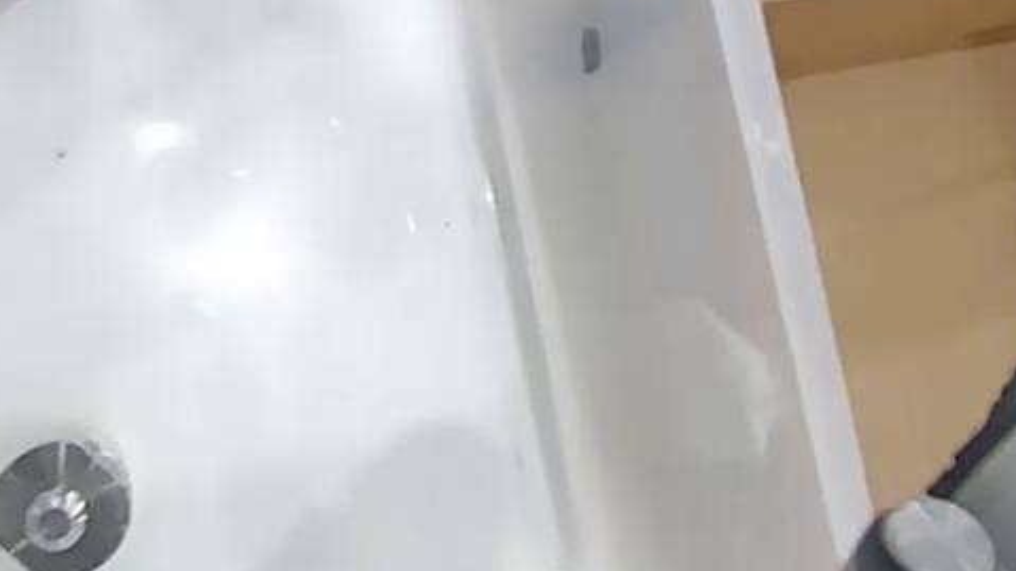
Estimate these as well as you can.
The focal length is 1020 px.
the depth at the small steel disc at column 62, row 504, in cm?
22.2
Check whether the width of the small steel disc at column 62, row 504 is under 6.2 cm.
Yep.
